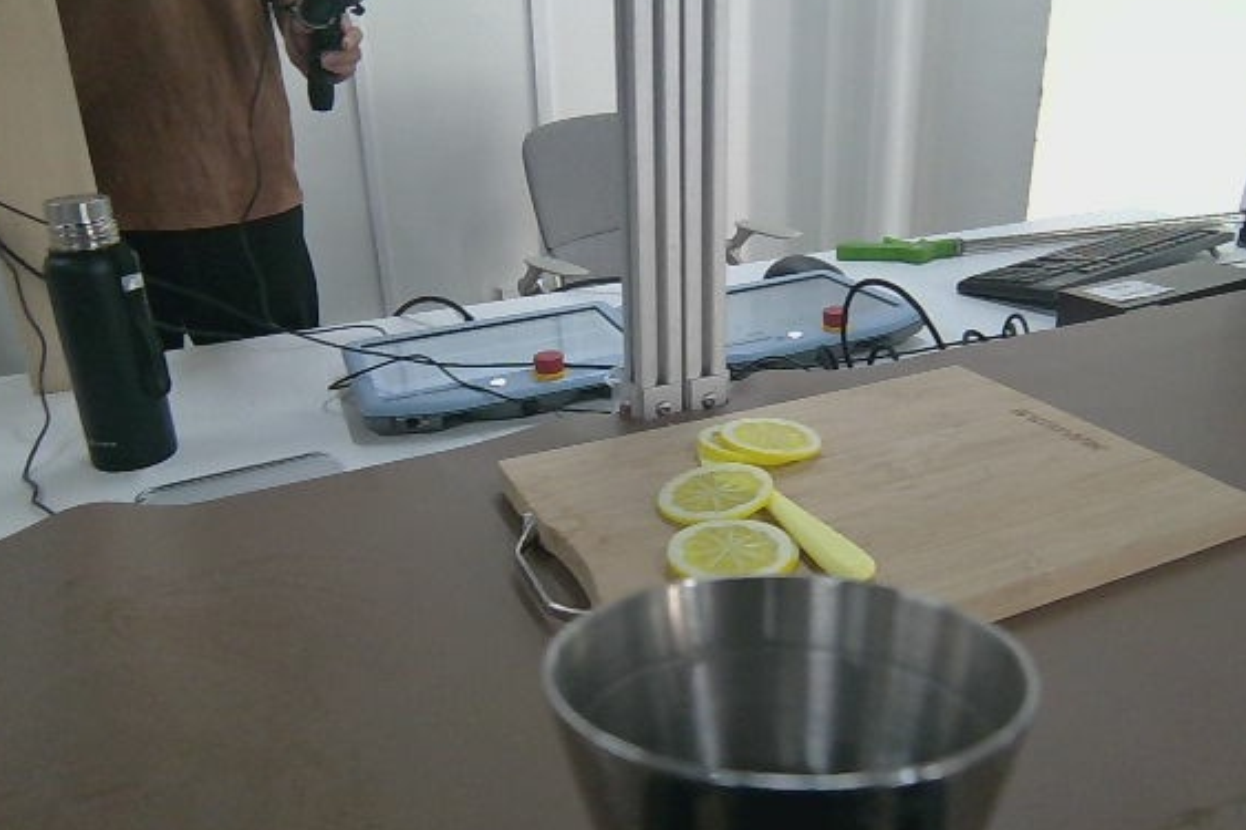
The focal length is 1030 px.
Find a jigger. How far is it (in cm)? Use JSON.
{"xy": [760, 813], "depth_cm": 17.3}
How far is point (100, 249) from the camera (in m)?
0.829
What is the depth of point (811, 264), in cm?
134.2
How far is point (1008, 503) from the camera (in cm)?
52.0
